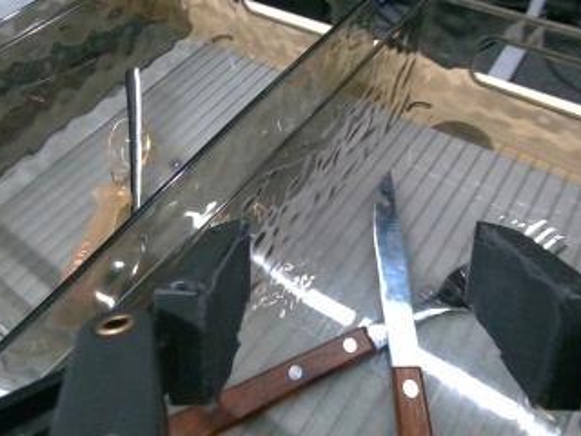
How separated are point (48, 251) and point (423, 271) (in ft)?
0.703

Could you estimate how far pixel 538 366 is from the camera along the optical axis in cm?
7.0

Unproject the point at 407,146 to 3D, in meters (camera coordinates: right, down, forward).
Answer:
(0.076, -0.046, 0.249)

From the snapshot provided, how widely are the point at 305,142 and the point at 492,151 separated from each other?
5.33 inches

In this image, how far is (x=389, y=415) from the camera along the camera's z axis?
0.168 meters

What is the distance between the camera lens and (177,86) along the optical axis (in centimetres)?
31.0

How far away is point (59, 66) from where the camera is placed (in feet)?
0.885

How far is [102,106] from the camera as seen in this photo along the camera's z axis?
29.9 centimetres

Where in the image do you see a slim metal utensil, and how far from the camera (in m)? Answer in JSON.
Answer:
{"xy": [133, 128], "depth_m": 0.261}

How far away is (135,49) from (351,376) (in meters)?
0.278

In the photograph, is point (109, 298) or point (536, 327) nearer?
point (536, 327)

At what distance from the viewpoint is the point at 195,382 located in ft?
0.246

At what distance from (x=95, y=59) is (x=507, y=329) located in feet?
1.005

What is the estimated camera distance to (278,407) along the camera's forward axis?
0.578 feet

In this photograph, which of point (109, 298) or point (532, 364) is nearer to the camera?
point (532, 364)

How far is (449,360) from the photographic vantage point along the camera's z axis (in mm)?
177

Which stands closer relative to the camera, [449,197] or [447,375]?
[447,375]

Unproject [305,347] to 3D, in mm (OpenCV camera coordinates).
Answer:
(8, 62, 189)
